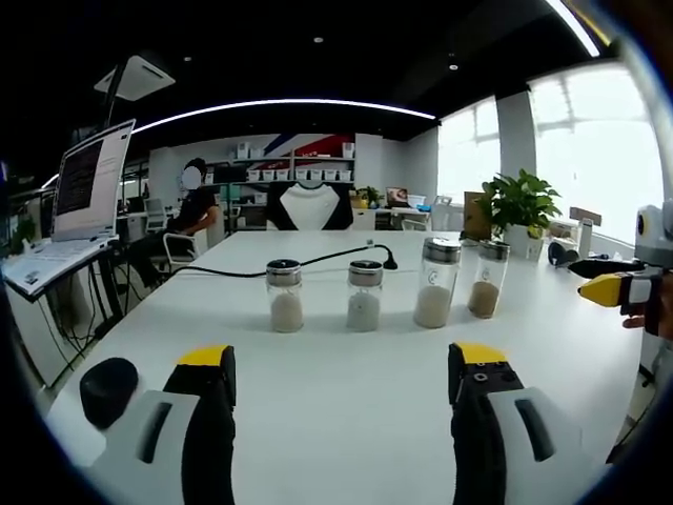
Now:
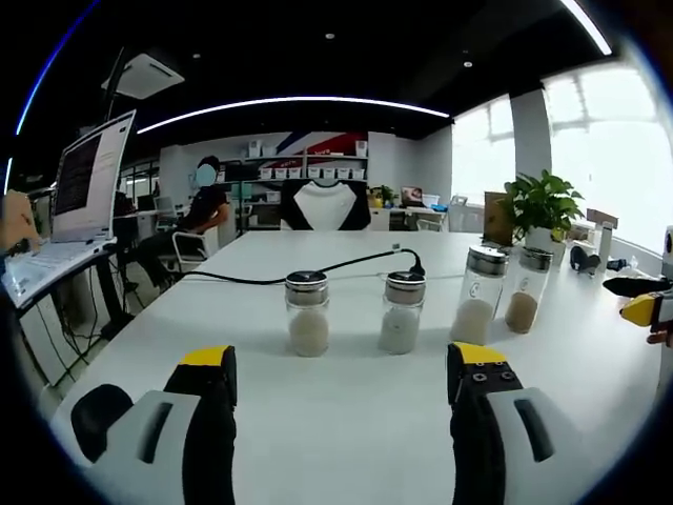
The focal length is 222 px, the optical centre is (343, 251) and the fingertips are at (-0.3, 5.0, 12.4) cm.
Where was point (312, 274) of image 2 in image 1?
[288, 262]
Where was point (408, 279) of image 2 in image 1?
[370, 266]
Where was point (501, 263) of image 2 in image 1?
[452, 252]
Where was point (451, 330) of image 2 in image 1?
[414, 313]
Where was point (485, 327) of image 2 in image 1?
[444, 310]
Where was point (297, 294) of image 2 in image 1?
[275, 276]
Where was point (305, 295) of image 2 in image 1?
[282, 277]
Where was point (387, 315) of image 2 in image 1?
[352, 297]
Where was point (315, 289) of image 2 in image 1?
[290, 272]
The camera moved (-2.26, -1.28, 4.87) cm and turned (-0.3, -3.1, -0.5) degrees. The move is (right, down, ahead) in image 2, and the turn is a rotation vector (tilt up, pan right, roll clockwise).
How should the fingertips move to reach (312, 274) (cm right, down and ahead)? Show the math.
Same point in image 1: (288, 262)
Lens distortion: small
Without the rotation = (288, 262) rotated by (0.3, 3.1, 0.5) degrees = (301, 260)
Shift in y = 260 - 274 = -14 px
Pixels from centre = 260 - 251 = 9 px
Depth = (focal length · move down - pixels from centre · move ahead) / shift = (222 · (-1.28) - 9 · 4.87) / (-14) = (-284.16 - 43.83) / (-14) = -327.99 / (-14) = 23.4 cm
Right of the camera = (x - centre x) · depth / focal length = (312 - 343) · 23.4 / 222 = -3.3 cm
Down from the camera = (y - centre y) · depth / focal length = (274 - 251) · 23.4 / 222 = 2.4 cm
Offset = (right, down, depth) - fingertips = (-3.3, 2.4, 23.4) - (-0.3, 5.0, 12.4) = (-3.0, -2.6, 11.0) cm
Between the fingers? no
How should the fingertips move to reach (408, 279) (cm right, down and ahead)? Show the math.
Same point in image 1: (370, 266)
Lens distortion: too large to triangulate
Depth ≈ 23.2 cm
Right of the camera ≈ 7.1 cm
Down from the camera ≈ 3.1 cm
Offset = (right, down, depth) - fingertips = (7.1, 3.1, 23.2) - (-0.3, 5.0, 12.4) = (7.4, -1.9, 10.8) cm
Between the fingers? no
